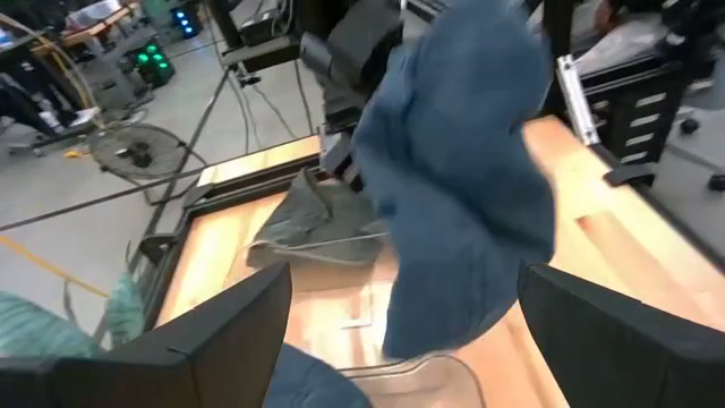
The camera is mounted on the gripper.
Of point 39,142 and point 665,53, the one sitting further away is point 39,142.
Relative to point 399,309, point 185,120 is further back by 3.14 metres.
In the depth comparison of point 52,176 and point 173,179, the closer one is point 173,179.
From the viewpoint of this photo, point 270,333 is 0.09 metres away.
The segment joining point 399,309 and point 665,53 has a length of 0.79 metres.
